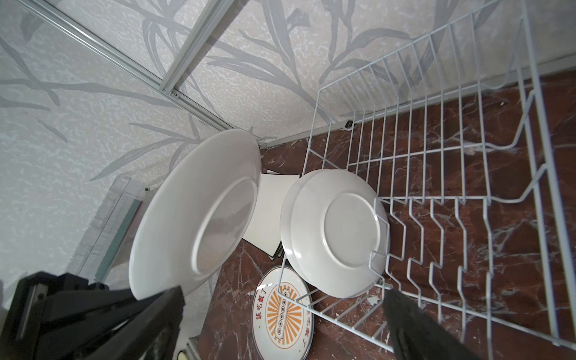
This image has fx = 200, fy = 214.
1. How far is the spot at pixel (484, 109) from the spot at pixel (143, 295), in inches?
21.1 inches
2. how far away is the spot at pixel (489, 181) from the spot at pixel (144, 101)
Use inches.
34.3 inches
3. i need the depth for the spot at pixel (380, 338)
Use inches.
13.1 inches
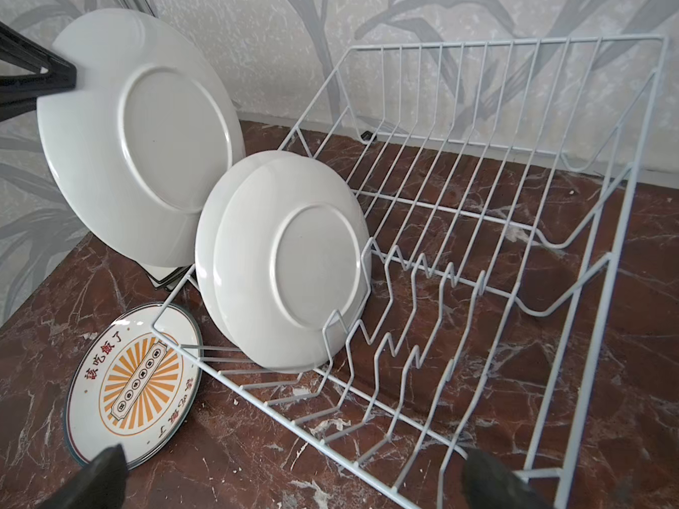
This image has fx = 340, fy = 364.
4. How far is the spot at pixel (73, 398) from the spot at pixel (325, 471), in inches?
13.3 inches
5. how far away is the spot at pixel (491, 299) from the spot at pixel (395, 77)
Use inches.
12.8 inches
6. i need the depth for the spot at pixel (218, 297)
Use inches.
10.6 inches
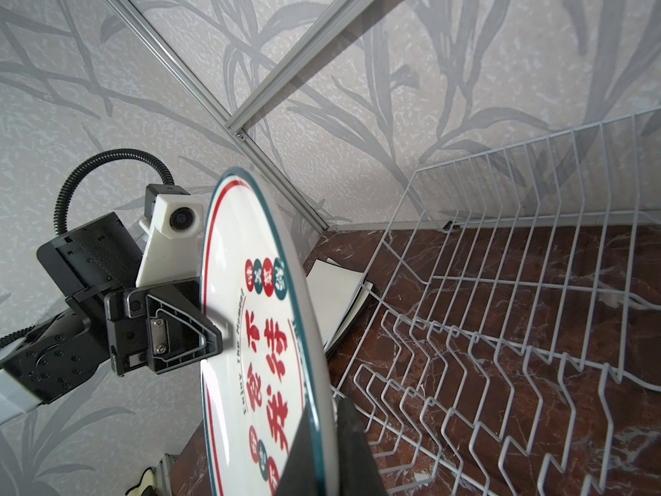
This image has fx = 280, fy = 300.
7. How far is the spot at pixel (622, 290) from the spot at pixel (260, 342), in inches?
15.9 inches
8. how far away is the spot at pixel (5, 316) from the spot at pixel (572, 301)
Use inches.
37.7 inches
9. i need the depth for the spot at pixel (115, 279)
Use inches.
10.5 inches
